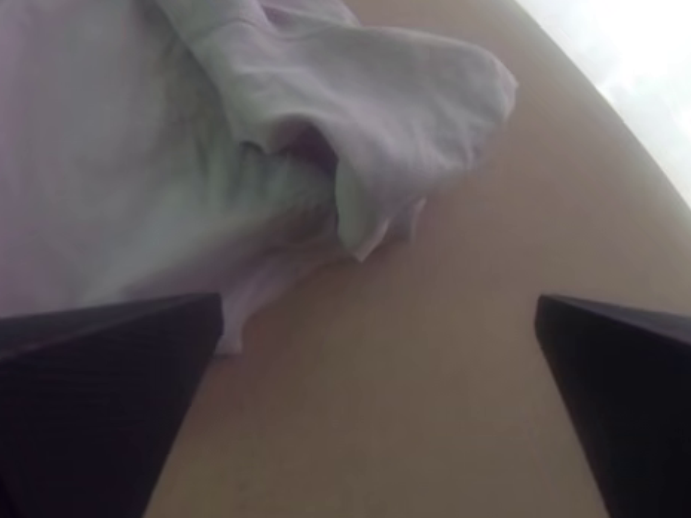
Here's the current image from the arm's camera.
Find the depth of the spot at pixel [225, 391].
approximately 26.4 centimetres
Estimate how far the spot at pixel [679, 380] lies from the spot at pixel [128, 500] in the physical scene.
approximately 8.8 centimetres
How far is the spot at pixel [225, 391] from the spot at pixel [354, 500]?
approximately 9.5 centimetres
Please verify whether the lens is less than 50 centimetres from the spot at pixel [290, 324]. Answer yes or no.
yes
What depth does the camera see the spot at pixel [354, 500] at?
approximately 26.9 centimetres
